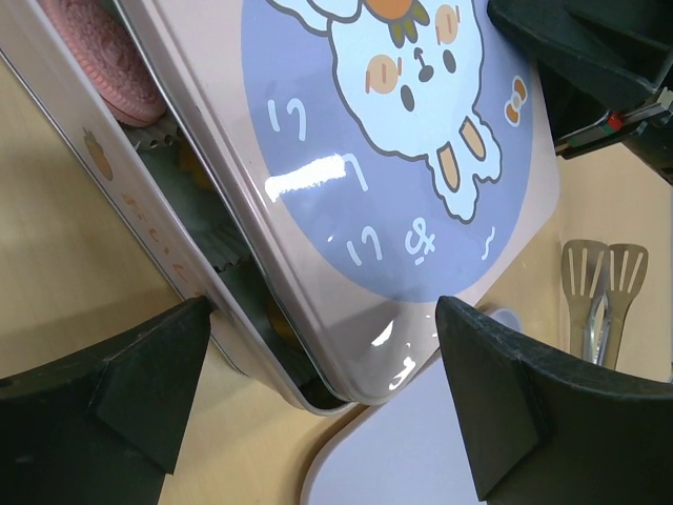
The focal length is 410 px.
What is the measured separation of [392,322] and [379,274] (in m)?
0.02

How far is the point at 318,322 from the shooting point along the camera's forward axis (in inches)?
5.22

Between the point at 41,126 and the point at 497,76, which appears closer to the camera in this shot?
the point at 41,126

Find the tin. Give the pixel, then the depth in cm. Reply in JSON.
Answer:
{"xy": [158, 224], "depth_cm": 12.8}

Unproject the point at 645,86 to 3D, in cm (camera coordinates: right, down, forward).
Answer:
(13.1, -7.4, 17.4)

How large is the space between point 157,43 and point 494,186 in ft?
0.49

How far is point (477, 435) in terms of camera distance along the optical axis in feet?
0.36

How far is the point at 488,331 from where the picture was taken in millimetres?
105

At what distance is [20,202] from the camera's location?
13.8 centimetres

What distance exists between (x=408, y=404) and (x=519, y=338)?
0.18 meters

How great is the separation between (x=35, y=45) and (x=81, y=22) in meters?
0.01

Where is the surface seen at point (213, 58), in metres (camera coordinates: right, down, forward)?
(-0.032, -0.051, 0.105)

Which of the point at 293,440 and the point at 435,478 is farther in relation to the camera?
the point at 435,478

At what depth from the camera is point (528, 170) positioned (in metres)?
0.21

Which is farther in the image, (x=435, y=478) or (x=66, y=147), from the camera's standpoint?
(x=435, y=478)

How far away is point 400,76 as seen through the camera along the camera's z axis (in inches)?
5.92

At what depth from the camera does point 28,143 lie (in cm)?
13.8

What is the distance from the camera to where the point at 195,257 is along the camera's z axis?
125 mm
